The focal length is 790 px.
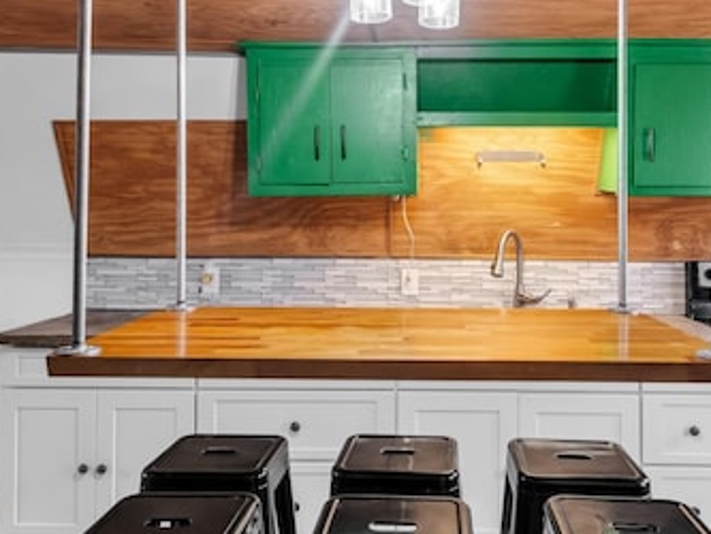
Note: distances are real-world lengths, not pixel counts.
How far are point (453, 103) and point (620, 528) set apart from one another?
2.42 metres

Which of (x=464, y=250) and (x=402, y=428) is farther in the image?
(x=464, y=250)

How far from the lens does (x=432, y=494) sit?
6.54 ft

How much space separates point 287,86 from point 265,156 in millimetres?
326

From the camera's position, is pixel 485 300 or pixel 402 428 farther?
pixel 485 300

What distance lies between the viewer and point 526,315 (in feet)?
7.90

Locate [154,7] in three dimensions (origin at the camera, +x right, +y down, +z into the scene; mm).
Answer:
(-735, -956, 2880)

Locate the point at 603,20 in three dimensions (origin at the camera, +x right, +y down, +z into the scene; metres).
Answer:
(0.98, -0.98, 3.02)

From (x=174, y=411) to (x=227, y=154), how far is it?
121 cm

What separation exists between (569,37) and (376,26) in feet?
2.82

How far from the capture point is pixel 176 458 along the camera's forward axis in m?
2.15

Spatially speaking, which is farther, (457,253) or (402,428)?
(457,253)

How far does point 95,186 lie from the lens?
3.84 meters

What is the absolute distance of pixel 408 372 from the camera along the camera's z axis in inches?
66.3

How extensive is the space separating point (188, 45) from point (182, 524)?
2.44 metres

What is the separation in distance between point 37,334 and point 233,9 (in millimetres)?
1572

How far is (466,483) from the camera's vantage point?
125 inches

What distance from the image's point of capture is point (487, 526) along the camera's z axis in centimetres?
320

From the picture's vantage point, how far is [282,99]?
3.47m

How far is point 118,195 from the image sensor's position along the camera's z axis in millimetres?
3856

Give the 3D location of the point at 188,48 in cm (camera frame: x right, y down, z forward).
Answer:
(-75, -100, 357)
